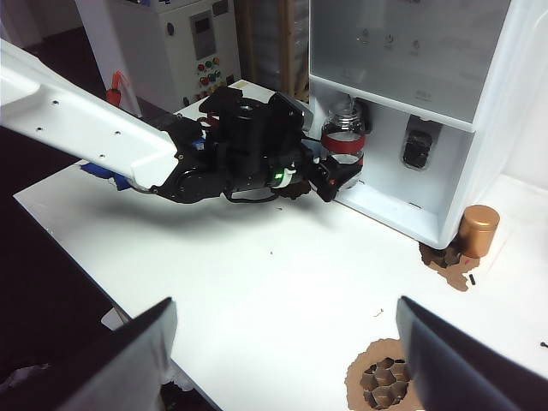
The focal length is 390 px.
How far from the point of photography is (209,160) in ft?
1.58

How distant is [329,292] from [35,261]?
1.57 meters

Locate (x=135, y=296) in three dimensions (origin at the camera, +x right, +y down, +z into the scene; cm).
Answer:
(-20.2, 13.0, 55.1)

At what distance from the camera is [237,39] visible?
7.465 ft

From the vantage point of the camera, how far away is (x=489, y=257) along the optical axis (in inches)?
22.52

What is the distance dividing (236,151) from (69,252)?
34.2cm

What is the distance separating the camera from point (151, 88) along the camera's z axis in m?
2.11

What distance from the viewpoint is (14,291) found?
5.052ft

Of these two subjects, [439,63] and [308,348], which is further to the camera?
[308,348]

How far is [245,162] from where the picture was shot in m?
0.49

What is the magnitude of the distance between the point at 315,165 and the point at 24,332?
4.568ft

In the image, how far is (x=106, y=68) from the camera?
2281 mm

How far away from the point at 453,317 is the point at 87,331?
1286 mm

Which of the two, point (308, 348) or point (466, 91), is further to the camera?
point (308, 348)

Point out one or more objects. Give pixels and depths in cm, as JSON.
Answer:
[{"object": "table", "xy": [282, 283], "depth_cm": 55.4}]

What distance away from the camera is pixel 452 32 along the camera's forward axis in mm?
390

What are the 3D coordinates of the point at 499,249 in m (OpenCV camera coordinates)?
(0.328, 0.067, 0.582)

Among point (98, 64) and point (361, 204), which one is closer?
point (361, 204)
